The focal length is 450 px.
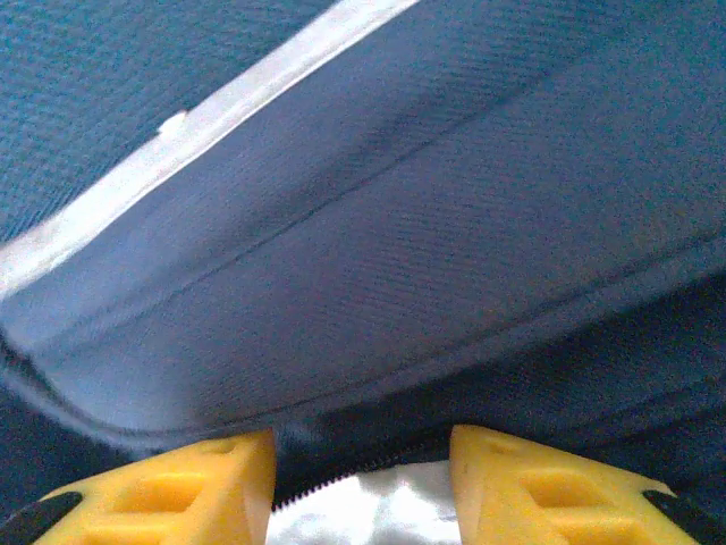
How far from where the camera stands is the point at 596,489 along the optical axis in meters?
0.067

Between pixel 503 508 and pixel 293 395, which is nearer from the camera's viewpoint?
pixel 503 508

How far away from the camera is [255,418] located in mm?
86

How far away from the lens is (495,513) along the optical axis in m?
0.068

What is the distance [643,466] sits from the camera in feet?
0.307

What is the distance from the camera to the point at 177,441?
0.091 meters

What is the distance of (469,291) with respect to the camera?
0.253 ft

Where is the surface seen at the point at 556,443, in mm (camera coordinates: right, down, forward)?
(40, 34, 92)

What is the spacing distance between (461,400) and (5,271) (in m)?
0.090

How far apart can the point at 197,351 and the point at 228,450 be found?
0.019m

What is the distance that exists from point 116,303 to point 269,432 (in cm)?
3.8

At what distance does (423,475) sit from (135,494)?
0.054 meters

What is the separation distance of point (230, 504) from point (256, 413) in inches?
0.96

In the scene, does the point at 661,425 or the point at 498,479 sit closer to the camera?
the point at 498,479

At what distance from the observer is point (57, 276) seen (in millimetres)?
82

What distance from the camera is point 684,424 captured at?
0.292 ft

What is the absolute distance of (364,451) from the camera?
92mm

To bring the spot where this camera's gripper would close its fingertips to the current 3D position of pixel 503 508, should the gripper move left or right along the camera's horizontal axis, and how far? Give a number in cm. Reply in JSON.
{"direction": "right", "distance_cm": 2.0}

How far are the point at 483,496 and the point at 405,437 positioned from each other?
0.022 m

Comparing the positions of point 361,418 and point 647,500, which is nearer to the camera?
point 647,500

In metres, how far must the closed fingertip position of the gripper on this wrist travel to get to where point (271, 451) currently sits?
0.020

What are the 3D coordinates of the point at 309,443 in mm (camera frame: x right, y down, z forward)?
(-11, 35, 93)

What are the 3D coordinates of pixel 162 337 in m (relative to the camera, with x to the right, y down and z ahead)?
(-0.038, 0.012, 0.085)

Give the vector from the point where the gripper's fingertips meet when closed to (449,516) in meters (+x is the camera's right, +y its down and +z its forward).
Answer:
(0.018, 0.015, 0.001)
